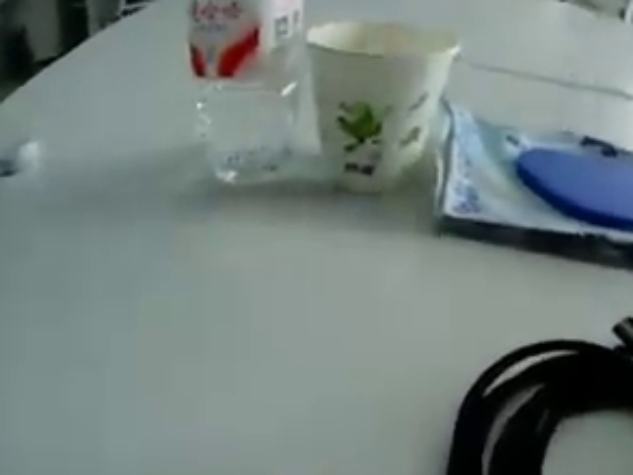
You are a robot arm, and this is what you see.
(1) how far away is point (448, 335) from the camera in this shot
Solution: About 172 millimetres from the camera.
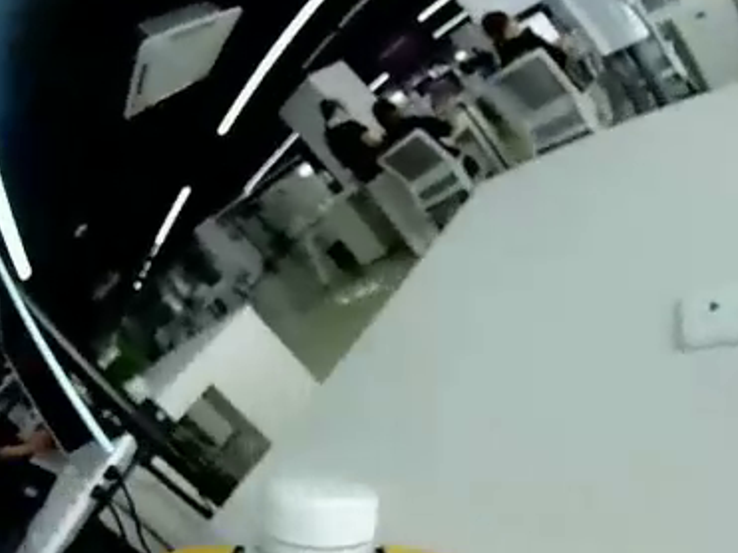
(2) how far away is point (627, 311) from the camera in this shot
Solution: About 294 millimetres from the camera.
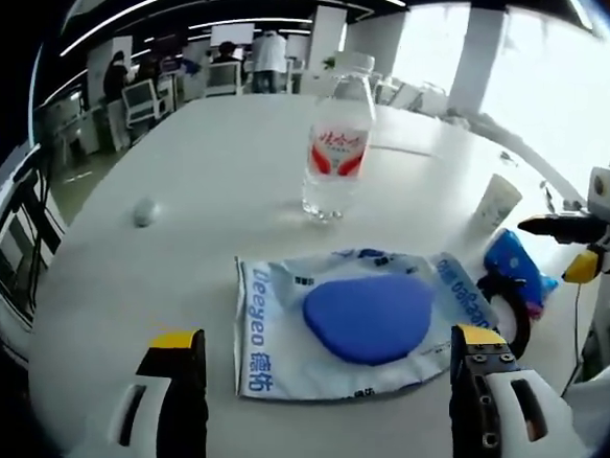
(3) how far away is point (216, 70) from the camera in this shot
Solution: About 1848 millimetres from the camera.
